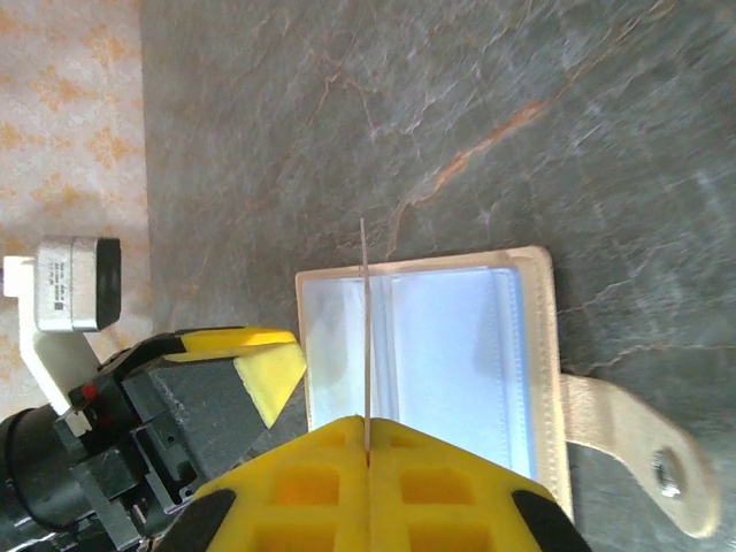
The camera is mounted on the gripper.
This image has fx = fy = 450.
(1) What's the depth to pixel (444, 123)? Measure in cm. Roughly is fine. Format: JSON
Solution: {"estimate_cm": 18}
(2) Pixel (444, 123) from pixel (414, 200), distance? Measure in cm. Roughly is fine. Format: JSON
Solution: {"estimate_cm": 3}
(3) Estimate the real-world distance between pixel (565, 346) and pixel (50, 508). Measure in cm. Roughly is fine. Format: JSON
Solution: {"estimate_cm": 22}
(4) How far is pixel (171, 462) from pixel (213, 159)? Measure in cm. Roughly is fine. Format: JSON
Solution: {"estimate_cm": 27}
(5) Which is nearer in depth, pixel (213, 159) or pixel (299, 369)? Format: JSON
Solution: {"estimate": "pixel (299, 369)"}
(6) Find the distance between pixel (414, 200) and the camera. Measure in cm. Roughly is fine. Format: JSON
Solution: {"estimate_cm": 19}
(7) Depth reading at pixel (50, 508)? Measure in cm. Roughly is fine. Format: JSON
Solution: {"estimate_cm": 19}
